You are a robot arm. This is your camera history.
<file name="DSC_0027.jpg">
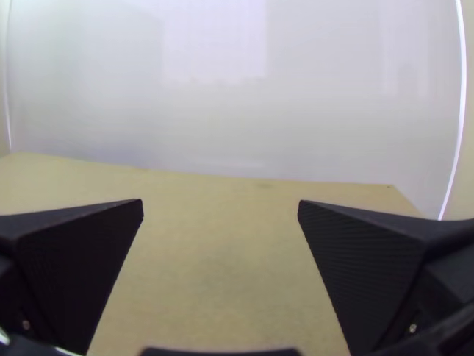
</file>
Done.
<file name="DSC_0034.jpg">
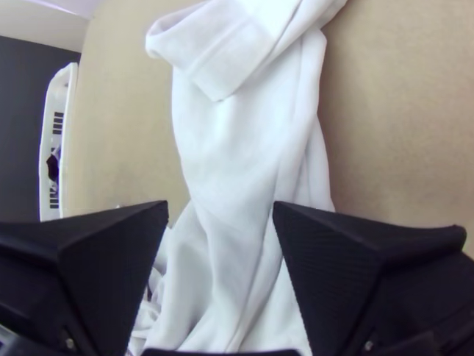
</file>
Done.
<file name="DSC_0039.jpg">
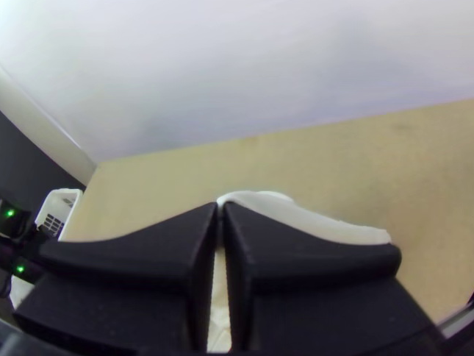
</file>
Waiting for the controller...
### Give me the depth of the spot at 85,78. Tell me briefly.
Maybe 65.1 cm.

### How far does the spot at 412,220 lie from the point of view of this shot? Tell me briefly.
About 28.6 cm from the camera.

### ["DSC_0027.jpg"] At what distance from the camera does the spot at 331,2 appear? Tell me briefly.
Maybe 50.2 cm.

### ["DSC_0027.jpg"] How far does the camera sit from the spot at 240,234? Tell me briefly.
36.2 cm from the camera.

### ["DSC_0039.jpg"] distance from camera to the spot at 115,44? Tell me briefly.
52.3 cm from the camera.

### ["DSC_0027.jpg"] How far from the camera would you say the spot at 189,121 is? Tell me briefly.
Depth: 68.4 cm.

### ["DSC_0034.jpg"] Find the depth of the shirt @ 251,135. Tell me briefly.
Close to 12.6 cm.

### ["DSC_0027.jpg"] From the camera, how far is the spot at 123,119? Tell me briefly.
Close to 72.0 cm.

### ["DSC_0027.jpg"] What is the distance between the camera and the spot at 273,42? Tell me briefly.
About 57.1 cm from the camera.

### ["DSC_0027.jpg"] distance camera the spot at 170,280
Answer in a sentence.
The spot at 170,280 sits about 26.4 cm away.

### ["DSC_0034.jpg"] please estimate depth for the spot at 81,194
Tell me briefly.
Around 39.2 cm.

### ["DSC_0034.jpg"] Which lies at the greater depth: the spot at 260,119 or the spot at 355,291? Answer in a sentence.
I'd go with the spot at 260,119.

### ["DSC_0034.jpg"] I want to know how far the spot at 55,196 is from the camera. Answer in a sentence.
The camera is 73.6 cm from the spot at 55,196.

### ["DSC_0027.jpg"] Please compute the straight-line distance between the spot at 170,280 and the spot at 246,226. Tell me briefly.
About 15.5 cm.

